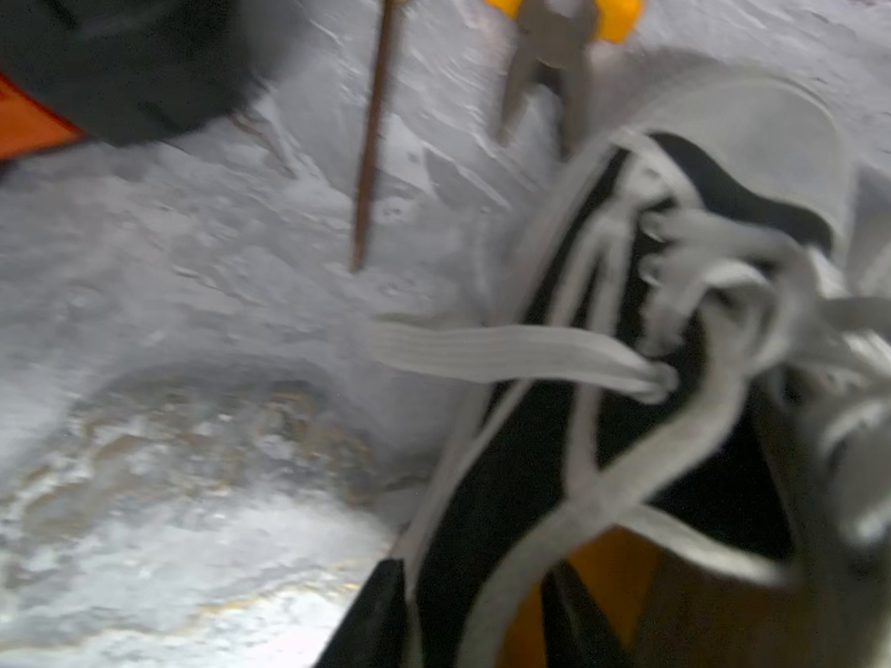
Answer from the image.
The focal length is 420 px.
Seen from the wrist camera, the screwdriver at x=372, y=142 is offset from the fingertips by 3.7 cm left.
According to the wrist camera, the screwdriver at x=372, y=142 sits relative to the claw's center line at 8.1 cm up.
The estimated depth of the screwdriver at x=372, y=142 from the camera is 15.2 cm.
